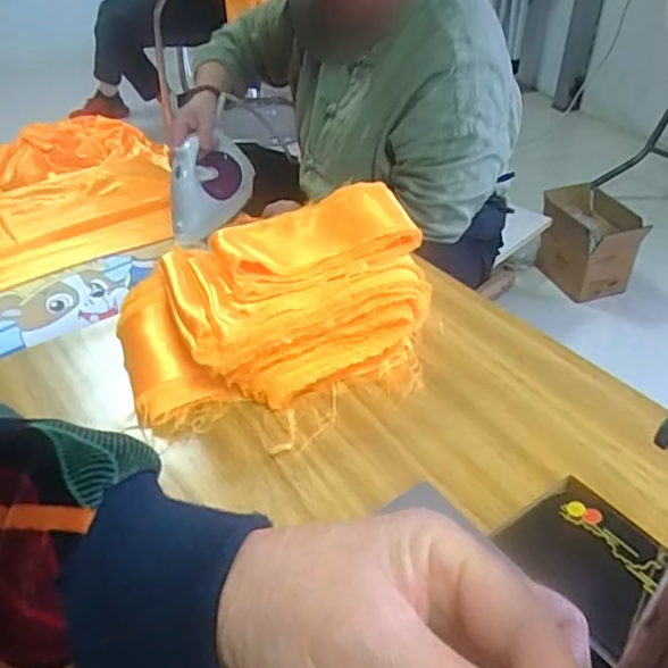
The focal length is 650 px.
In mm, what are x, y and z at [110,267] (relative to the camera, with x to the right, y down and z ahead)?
(-351, -105, 1016)

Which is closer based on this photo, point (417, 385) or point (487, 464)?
point (487, 464)

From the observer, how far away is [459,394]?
0.35 metres

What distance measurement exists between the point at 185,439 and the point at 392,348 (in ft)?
0.41

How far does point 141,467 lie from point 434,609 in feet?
0.35

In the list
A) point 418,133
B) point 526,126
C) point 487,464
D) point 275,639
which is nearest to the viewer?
point 275,639

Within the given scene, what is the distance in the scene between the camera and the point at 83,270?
3.289 ft

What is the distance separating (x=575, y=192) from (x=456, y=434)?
1575 millimetres

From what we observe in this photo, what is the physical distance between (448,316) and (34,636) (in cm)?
29.3

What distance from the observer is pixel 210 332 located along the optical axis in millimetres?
325

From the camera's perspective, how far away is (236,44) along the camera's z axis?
47.10 inches

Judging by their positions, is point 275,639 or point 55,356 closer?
point 275,639

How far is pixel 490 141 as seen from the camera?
99.2 cm

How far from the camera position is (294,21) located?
3.409 feet

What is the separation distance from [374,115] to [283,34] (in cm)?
28.1

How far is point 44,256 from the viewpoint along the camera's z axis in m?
1.05

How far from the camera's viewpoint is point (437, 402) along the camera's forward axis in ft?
1.13

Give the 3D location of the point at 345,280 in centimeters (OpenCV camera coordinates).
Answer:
(0.7, -3.0, 35.3)

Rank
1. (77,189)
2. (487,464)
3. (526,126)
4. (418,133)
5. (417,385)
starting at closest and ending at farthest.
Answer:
(487,464), (417,385), (418,133), (77,189), (526,126)

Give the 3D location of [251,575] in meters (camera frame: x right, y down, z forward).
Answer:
(-0.023, 0.066, 0.177)

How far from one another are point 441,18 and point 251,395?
0.79 m

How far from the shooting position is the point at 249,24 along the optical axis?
1184 millimetres
